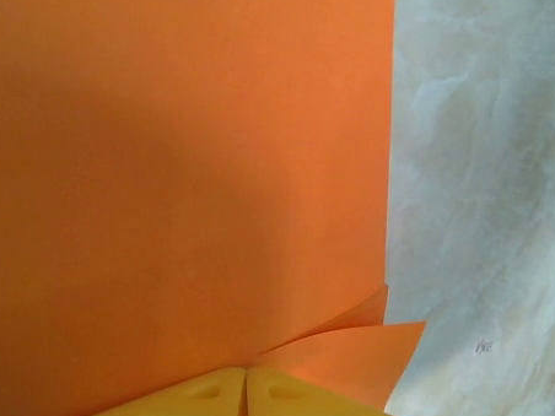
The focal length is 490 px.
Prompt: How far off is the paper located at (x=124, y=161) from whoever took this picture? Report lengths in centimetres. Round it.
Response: 6cm

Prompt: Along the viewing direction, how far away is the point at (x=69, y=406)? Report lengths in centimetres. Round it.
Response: 7cm

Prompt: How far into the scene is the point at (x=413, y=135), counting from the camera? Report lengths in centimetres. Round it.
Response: 11cm

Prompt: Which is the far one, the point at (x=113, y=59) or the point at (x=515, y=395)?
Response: the point at (x=515, y=395)

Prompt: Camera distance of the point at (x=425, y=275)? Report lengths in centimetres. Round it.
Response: 13cm

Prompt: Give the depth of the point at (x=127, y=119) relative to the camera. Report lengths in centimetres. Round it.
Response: 6cm

